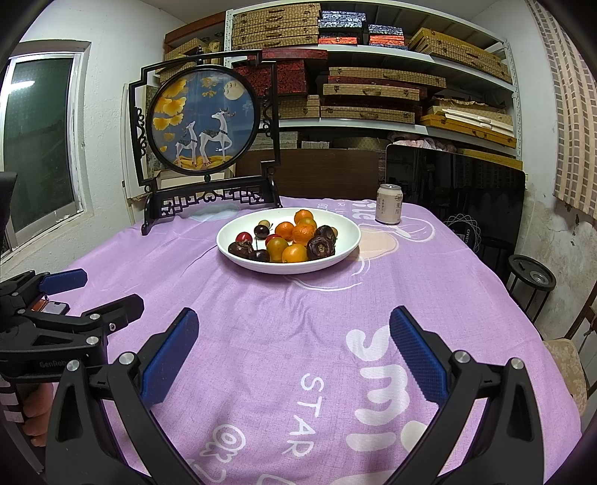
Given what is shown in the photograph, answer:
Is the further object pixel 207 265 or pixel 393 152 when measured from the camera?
pixel 393 152

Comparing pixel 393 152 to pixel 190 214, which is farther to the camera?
pixel 393 152

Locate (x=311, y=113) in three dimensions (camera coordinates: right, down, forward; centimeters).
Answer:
(8.7, -71.2, 111.0)

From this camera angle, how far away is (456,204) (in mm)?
1012

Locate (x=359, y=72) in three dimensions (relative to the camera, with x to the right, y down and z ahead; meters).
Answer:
(0.371, -0.983, 1.013)

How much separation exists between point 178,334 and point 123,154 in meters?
1.577

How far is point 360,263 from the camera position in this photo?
1.183ft

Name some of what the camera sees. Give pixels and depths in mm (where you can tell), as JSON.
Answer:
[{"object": "white oval plate", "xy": [351, 233]}, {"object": "drink can", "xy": [389, 204], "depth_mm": 502}, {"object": "black framed round deer screen", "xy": [203, 123], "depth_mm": 503}]

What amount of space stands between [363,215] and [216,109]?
0.480 m

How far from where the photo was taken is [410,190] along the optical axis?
1.065m

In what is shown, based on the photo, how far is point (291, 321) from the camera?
25.1 cm

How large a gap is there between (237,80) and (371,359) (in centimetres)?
64.5

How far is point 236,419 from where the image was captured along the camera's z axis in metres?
0.141

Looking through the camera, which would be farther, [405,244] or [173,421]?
[405,244]

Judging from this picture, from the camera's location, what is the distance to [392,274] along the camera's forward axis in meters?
0.323

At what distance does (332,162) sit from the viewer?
118.6cm

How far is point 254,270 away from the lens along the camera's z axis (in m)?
0.321

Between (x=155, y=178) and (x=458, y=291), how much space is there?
72.4cm
